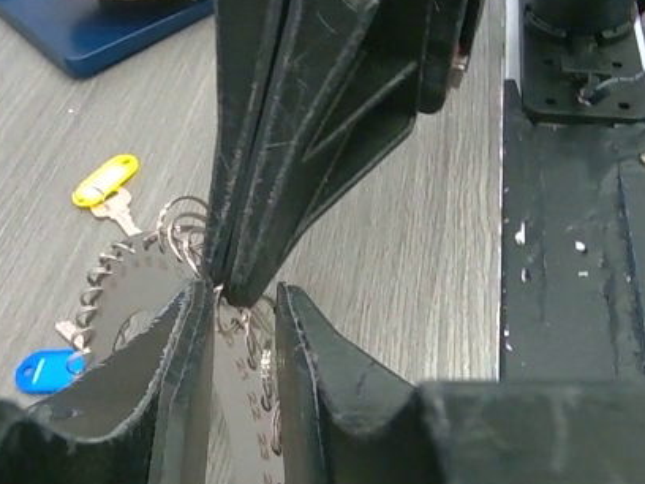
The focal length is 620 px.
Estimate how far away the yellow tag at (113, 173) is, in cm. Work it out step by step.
Actual span ≈ 4.7 cm
Edge pixels: (76, 204), (134, 157)
Apparent span = sqrt((134 - 76)^2 + (204 - 157)^2) = 75 px
Depth = focal length * actual span / apparent span = 620 * 4.7 / 75 = 38.9 cm
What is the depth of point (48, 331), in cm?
31.8
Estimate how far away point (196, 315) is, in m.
0.120
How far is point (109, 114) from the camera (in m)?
0.430
